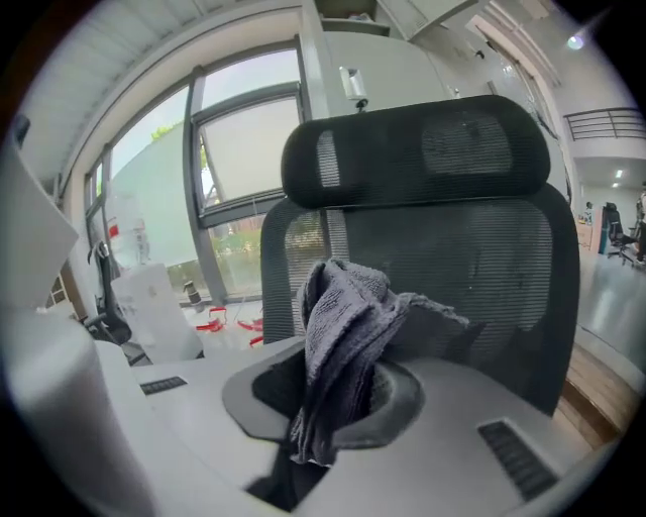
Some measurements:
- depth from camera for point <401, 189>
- 18.2 centimetres.
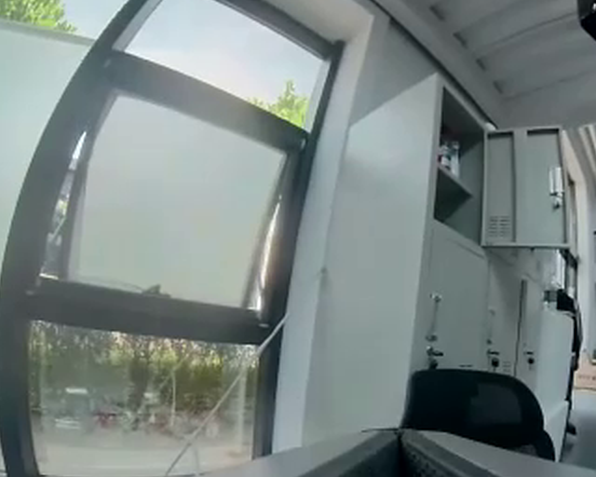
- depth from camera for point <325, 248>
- 98.9 centimetres.
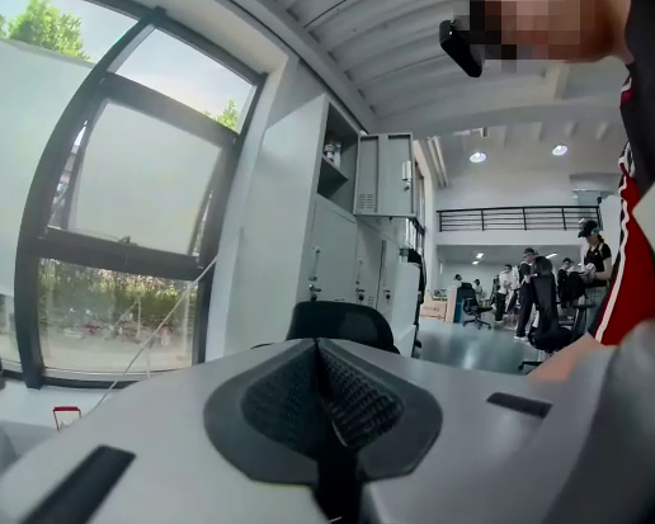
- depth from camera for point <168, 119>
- 72.4 centimetres.
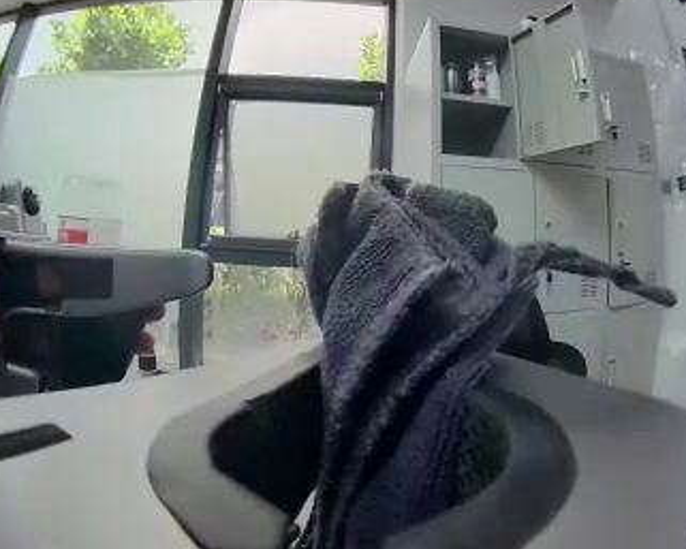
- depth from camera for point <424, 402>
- 8.0 centimetres.
